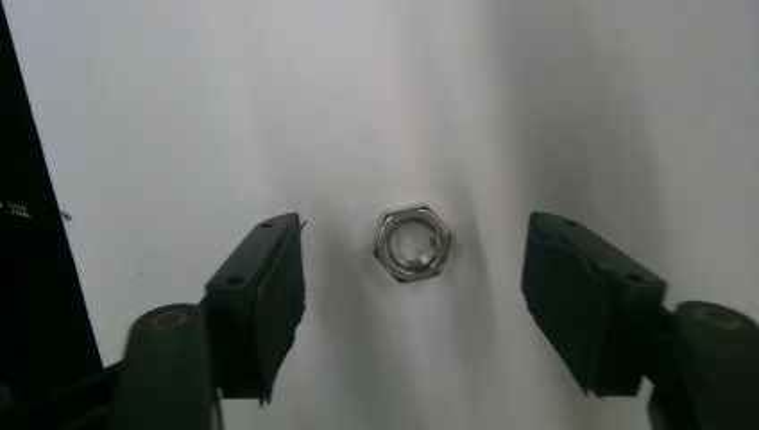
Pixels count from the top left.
The physical width of the hex nut seen at <412, 271> comes out to 24 mm.
Along the camera's viewing axis, the hex nut seen at <412, 271> is 117 mm out.
